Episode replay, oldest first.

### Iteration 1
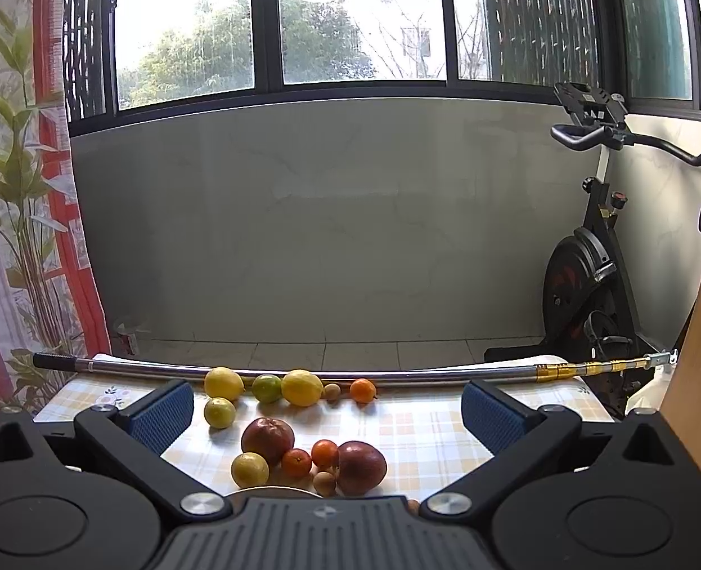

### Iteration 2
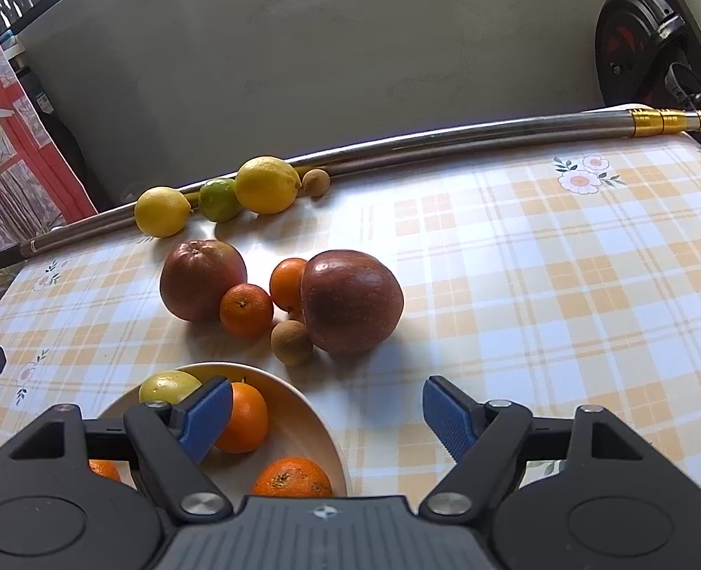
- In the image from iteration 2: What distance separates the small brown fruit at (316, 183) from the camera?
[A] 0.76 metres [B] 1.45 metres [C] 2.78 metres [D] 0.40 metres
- D
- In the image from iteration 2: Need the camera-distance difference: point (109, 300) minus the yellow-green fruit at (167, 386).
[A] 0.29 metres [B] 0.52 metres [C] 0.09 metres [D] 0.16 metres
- D
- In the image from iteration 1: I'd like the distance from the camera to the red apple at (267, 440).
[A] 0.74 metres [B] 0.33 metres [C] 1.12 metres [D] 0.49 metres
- D
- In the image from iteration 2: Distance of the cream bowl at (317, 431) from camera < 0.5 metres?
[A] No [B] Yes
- B
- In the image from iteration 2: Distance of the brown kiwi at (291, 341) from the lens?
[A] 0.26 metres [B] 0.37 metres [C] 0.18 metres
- A
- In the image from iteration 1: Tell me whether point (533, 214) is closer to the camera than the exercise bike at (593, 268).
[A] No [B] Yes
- A
